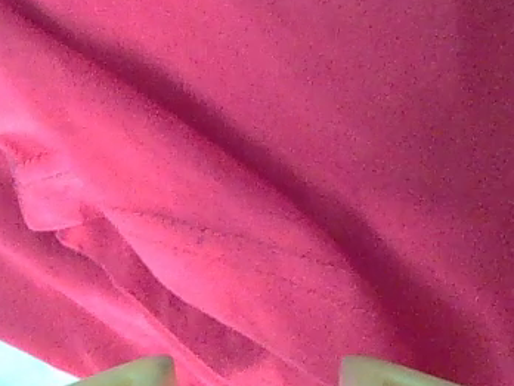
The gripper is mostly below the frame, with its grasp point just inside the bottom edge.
Figure out the distance from the fingertips to the red cloth at <259, 95>. Round it. Reply in plain English. Answer: About 7cm.
